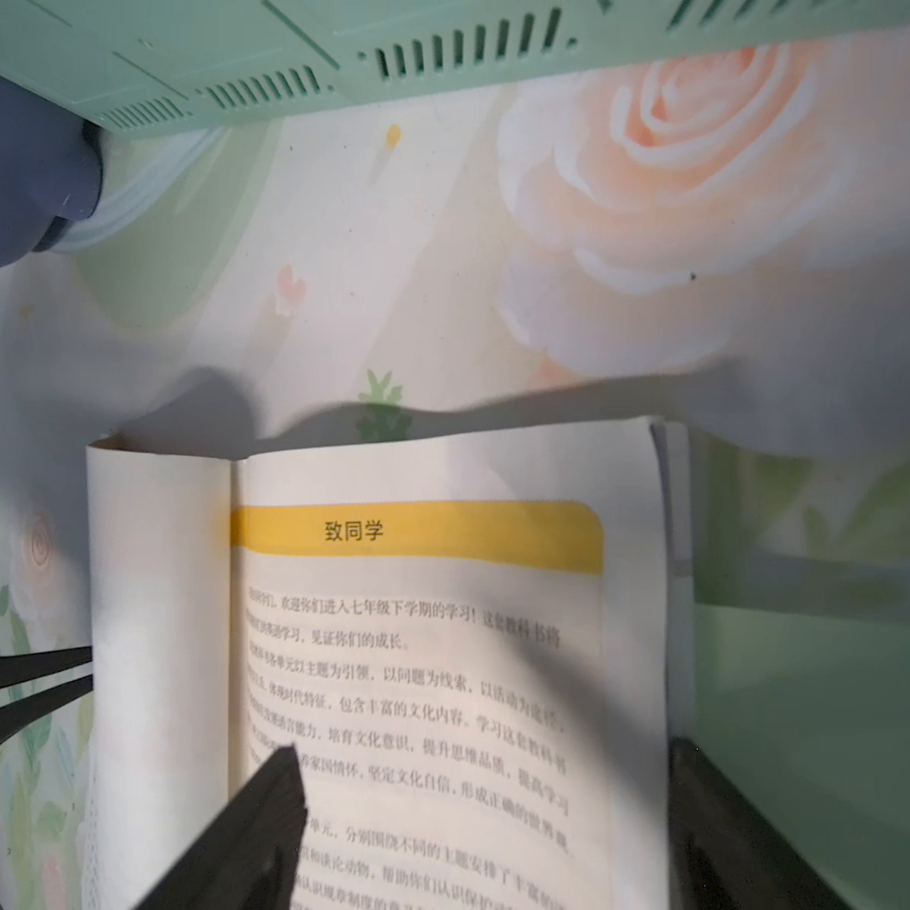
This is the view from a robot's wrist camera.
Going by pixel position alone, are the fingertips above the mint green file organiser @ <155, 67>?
No.
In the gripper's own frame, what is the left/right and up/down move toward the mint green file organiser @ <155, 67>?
Move 10.2 centimetres to the left and 12.2 centimetres up.
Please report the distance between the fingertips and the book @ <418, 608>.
Something like 5.1 centimetres.
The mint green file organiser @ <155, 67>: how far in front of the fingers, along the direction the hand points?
It's 13.8 centimetres.
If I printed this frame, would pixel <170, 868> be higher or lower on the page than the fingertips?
Pixel <170, 868> is lower in the frame.
